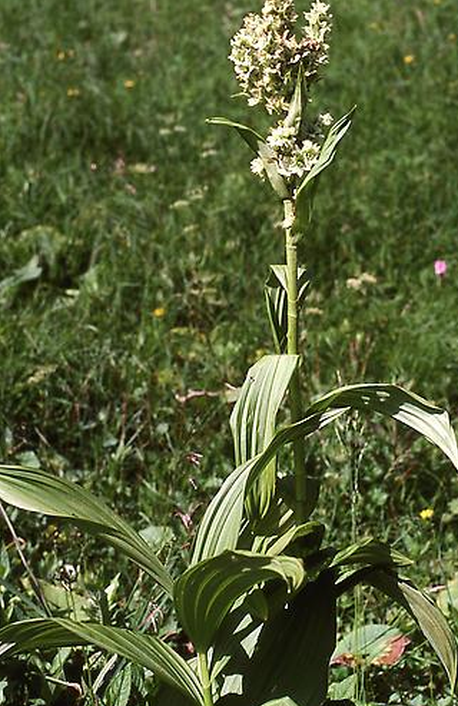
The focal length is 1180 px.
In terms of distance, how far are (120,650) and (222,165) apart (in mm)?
3059

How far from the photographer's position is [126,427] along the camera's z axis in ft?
9.88

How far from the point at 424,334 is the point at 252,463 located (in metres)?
1.78

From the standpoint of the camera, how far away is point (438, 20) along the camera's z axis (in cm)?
588

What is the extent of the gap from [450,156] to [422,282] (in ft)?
3.07

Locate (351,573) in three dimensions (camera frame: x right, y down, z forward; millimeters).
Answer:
(205, 370, 1985)

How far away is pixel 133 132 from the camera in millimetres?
4768

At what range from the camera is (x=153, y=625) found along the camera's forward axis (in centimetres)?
226

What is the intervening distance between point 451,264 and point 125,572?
72.2 inches

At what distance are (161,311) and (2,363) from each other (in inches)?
22.5

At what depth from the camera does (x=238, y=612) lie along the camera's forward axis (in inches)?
75.1

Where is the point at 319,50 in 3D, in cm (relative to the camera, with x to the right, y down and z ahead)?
(14, -47, 184)

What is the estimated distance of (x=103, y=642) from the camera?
1.72 m

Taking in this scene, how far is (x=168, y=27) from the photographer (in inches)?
236

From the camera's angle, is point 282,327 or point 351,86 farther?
point 351,86

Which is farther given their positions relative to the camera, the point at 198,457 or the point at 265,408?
the point at 198,457

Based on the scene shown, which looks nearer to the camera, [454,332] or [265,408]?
[265,408]

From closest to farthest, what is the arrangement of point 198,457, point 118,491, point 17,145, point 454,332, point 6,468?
1. point 6,468
2. point 198,457
3. point 118,491
4. point 454,332
5. point 17,145

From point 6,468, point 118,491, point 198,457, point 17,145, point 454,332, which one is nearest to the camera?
point 6,468

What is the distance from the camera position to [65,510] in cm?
177

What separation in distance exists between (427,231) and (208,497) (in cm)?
170

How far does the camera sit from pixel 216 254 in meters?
3.92

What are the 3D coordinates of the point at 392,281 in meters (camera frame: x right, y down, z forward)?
(0.54, -0.24, 3.92)
